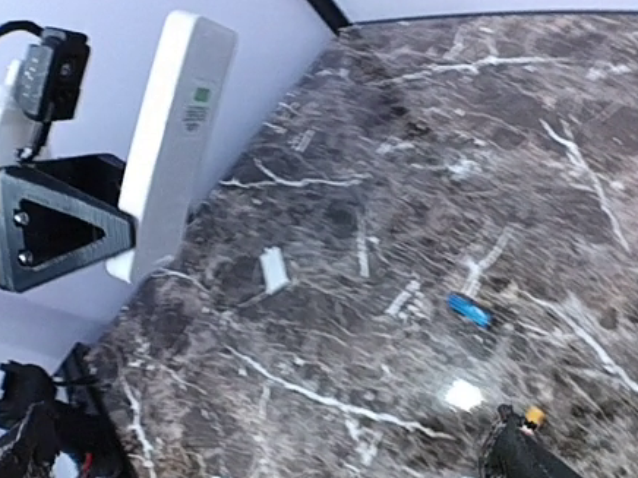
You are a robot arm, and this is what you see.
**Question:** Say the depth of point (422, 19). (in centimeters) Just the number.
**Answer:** 67.7

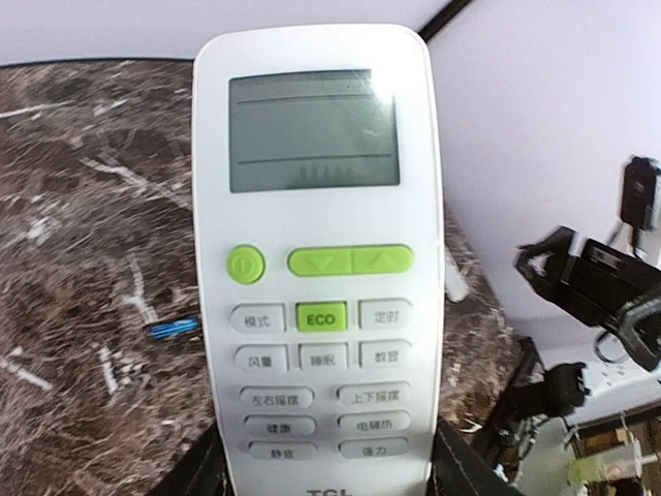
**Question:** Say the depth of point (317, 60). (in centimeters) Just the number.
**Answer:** 7.0

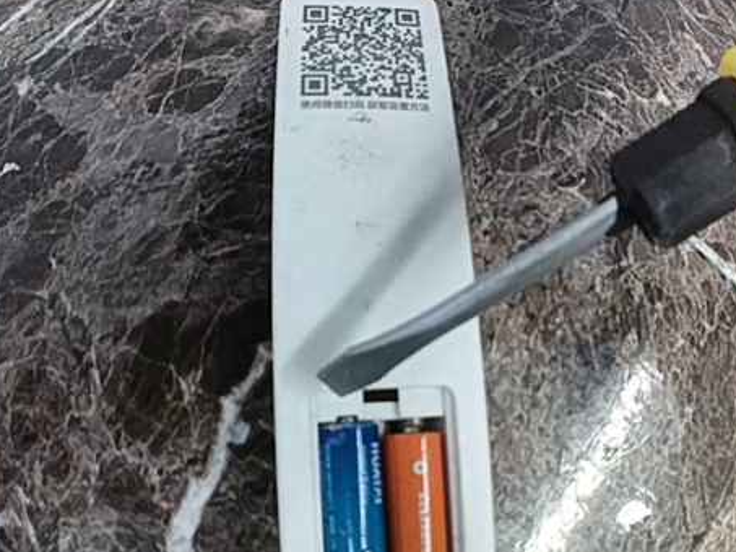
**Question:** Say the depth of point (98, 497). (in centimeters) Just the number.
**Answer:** 9.5

